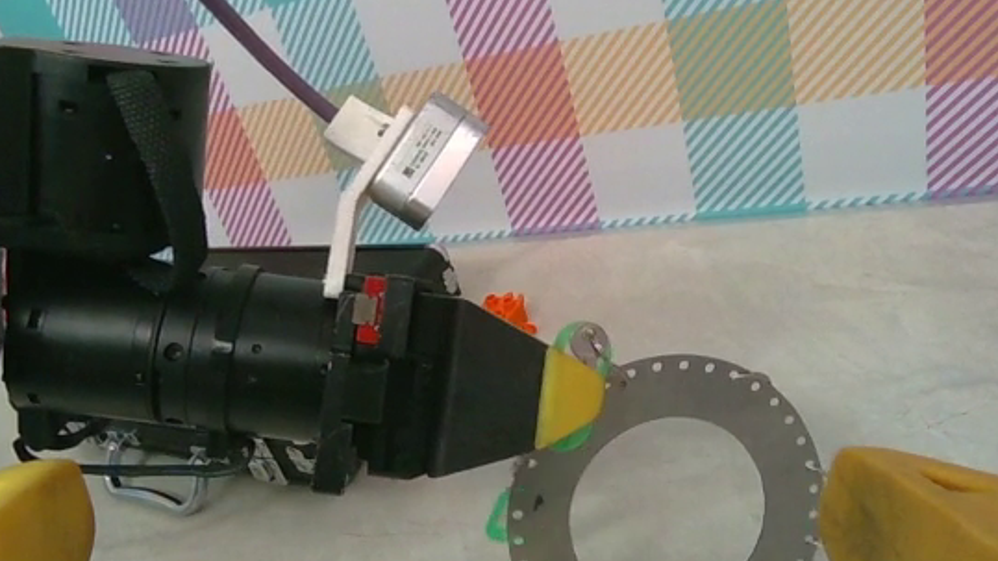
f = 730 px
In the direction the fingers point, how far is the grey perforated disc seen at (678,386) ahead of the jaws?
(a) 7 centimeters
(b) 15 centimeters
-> b
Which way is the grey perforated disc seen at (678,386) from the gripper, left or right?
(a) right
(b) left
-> a
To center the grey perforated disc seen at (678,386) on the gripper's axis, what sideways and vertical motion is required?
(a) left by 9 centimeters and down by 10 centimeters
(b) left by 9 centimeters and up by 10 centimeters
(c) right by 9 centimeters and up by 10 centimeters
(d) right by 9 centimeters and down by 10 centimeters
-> d
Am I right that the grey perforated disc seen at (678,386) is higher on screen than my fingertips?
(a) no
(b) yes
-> b
